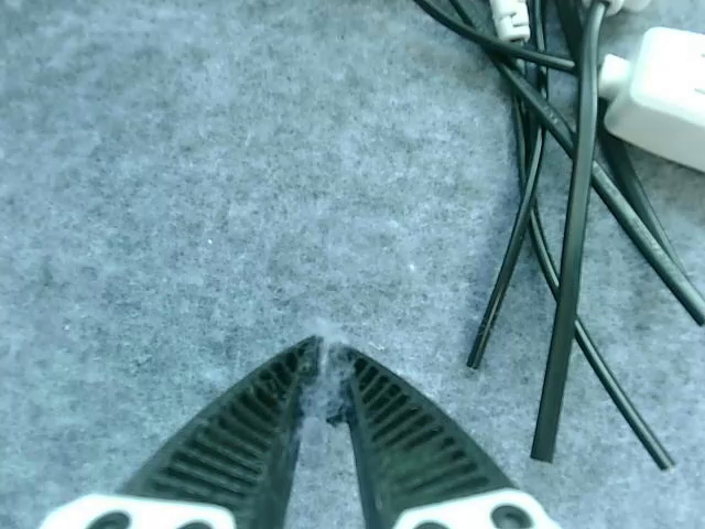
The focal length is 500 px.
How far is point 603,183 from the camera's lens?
0.14 m

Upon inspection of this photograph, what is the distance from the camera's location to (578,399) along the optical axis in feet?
0.47

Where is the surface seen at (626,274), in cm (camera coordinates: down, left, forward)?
(0.3, -7.8, 14.9)

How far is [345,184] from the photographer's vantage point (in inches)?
6.03

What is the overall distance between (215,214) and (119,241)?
0.097 ft

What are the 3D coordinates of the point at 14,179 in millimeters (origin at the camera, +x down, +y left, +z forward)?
(-27, 108, 154)

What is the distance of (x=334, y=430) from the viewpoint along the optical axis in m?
0.14

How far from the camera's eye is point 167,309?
5.78 inches

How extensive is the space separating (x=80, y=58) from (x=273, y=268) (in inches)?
3.70

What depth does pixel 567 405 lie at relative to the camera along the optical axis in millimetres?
143

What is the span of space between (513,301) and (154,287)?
0.11 metres

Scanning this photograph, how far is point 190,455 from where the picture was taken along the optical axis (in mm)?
86

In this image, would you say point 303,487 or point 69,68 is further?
point 69,68

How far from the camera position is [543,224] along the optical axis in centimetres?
15.2

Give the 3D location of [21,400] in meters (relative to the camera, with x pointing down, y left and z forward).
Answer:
(0.039, 0.099, 0.142)

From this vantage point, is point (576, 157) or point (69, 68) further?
point (69, 68)

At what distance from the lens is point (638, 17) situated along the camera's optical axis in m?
0.16

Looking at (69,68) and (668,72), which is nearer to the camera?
(668,72)

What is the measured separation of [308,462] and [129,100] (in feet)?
0.41

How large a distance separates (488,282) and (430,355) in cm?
2.8

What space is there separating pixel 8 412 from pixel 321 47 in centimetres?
14.4
